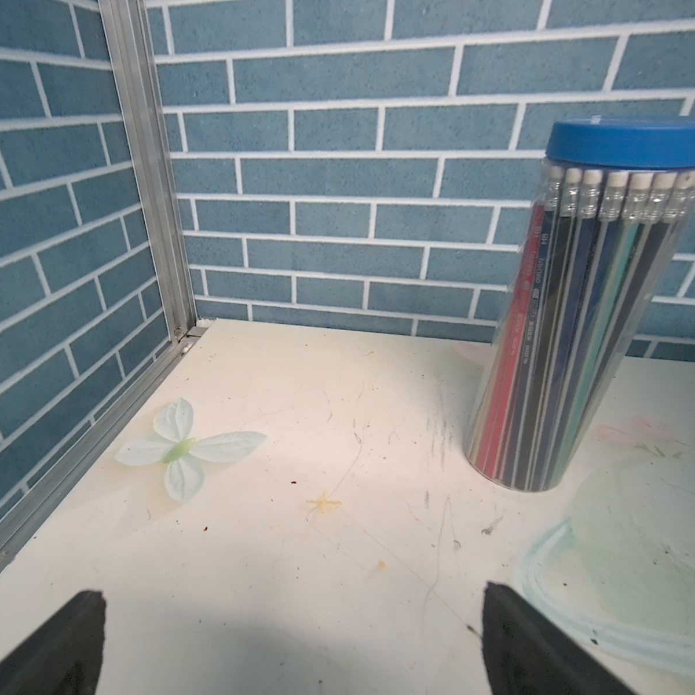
Where does the blue lid at 625,143 sit laterally compared with the fingertips?
A) right by 14.2 centimeters B) left by 14.2 centimeters
A

Along the tool's pointing axis, how far past the tip is the blue lid at 625,143?
A) 113.0 centimeters B) 26.1 centimeters C) 54.3 centimeters D) 12.6 centimeters
D

